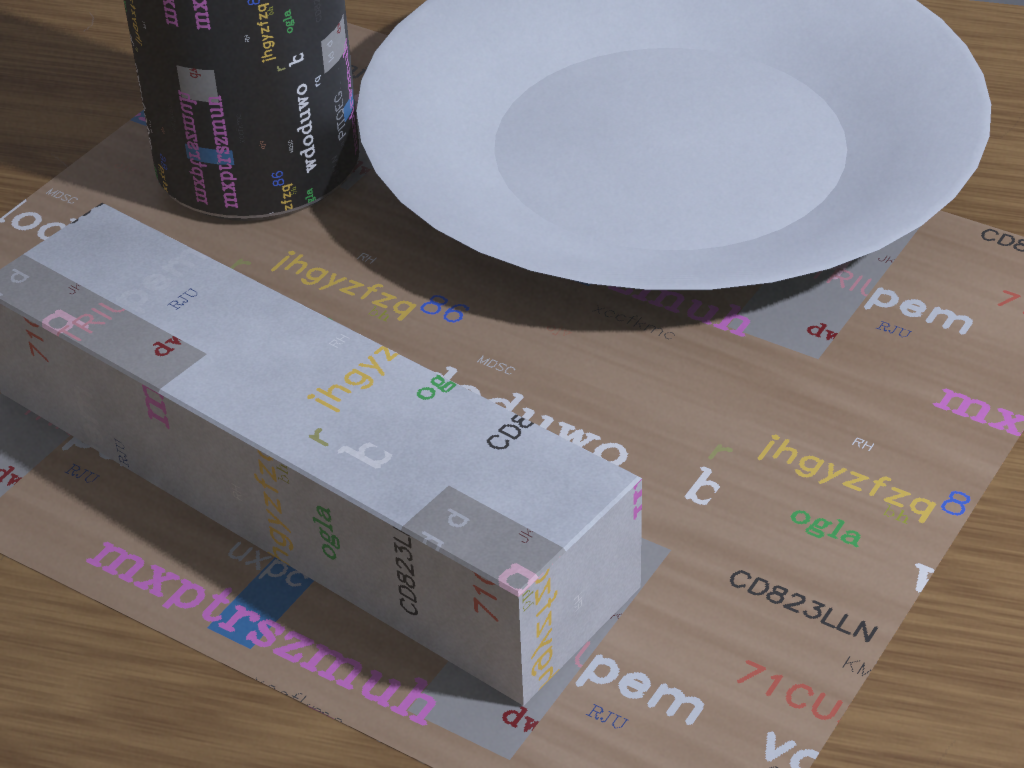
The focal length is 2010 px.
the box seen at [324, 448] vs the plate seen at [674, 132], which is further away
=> It's the plate.
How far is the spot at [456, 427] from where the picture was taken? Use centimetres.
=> Its depth is about 49.6 centimeters.
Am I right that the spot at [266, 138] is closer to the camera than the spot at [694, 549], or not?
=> No
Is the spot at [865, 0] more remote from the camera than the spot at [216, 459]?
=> Yes
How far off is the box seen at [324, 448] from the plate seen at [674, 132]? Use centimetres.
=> Somewhere around 21.1 centimeters.
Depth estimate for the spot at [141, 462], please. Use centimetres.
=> 53.9 centimeters from the camera.
